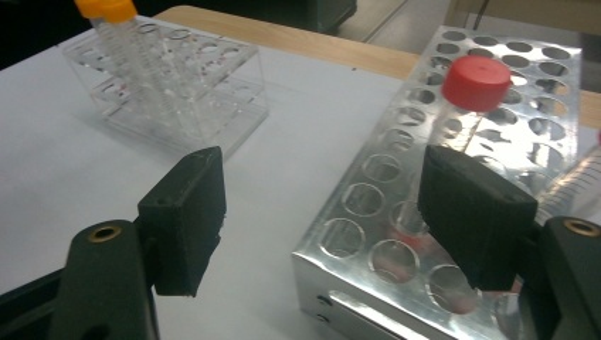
| width across the red cap at (476, 84) (inches) | 0.8 |
